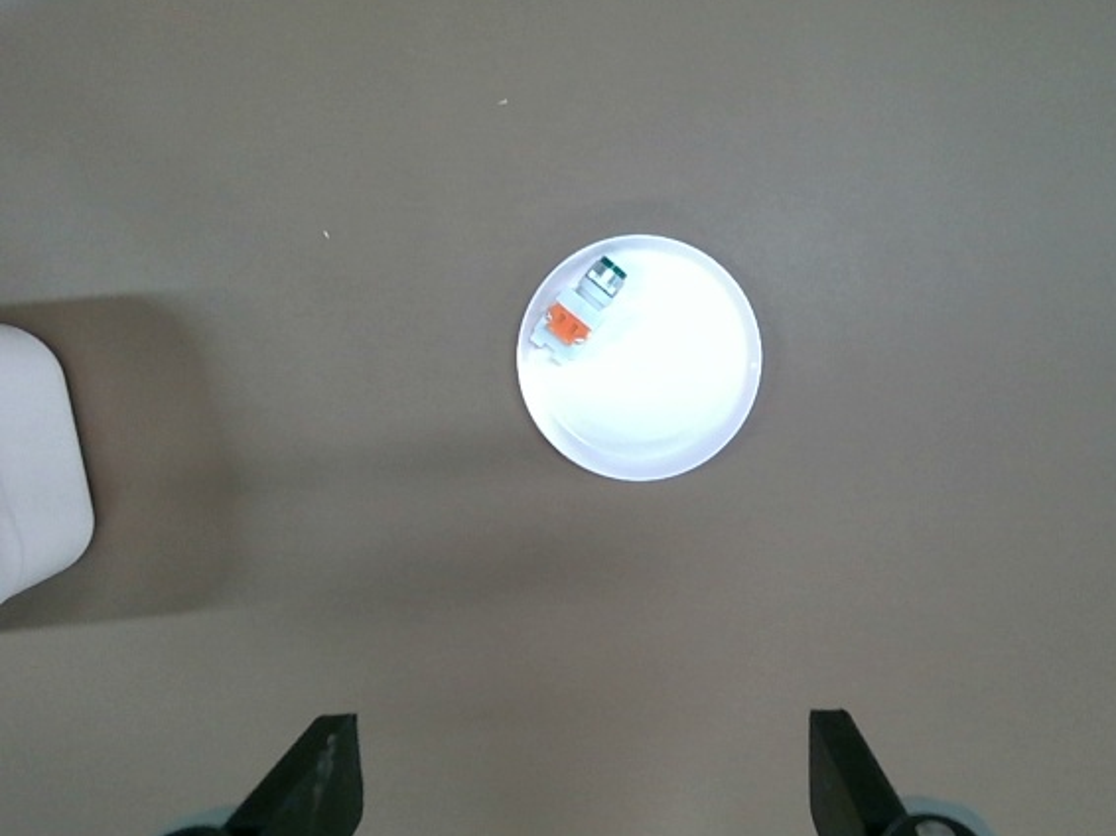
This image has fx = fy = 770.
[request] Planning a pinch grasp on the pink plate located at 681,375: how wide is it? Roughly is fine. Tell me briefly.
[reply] The span of the pink plate located at 681,375 from edge to edge is 19 centimetres.
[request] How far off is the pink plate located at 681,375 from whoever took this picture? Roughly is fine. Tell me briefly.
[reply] The pink plate located at 681,375 lies at roughly 59 centimetres from the camera.
